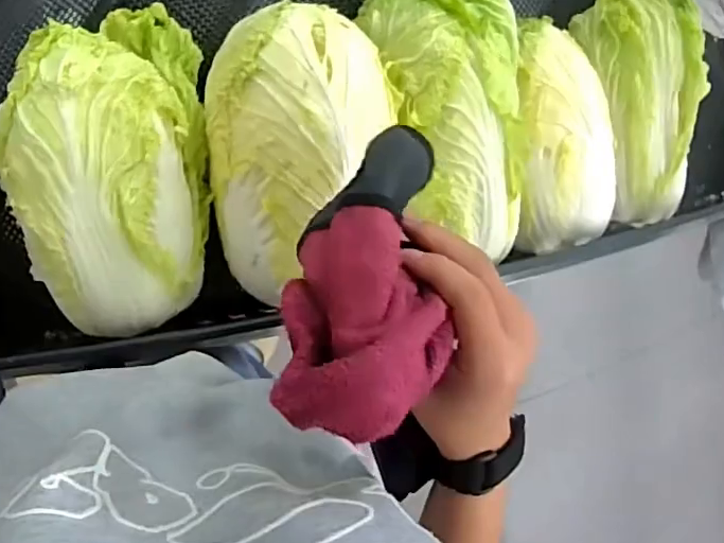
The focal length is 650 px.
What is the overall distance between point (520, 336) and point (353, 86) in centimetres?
20.9

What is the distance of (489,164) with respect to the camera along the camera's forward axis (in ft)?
1.629

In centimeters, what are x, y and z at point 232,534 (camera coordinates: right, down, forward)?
(-4.8, 11.2, 25.7)

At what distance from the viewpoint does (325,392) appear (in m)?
0.255

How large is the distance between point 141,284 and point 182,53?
0.188 metres

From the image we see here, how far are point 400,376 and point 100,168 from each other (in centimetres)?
26.2

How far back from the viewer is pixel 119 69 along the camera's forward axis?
409mm

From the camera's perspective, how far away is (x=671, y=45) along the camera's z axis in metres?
0.577

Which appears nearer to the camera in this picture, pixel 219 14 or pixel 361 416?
pixel 361 416

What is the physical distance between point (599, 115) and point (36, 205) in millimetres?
487

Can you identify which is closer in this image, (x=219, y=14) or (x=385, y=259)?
(x=385, y=259)

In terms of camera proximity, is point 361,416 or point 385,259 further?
point 385,259

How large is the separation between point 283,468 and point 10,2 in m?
0.442

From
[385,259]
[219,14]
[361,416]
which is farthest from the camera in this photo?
[219,14]

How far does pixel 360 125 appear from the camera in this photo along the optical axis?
17.12 inches

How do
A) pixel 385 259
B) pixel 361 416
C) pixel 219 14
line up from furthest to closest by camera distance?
pixel 219 14, pixel 385 259, pixel 361 416

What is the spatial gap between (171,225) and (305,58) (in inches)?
6.08

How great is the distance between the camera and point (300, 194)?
446mm

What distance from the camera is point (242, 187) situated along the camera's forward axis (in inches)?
17.73

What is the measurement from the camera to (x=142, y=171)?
0.425 m

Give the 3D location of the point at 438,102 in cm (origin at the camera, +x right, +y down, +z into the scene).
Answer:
(6.0, -12.0, 46.8)

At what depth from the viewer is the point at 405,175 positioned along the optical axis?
0.349m

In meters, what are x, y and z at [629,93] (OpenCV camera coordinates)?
(0.279, -0.162, 0.598)
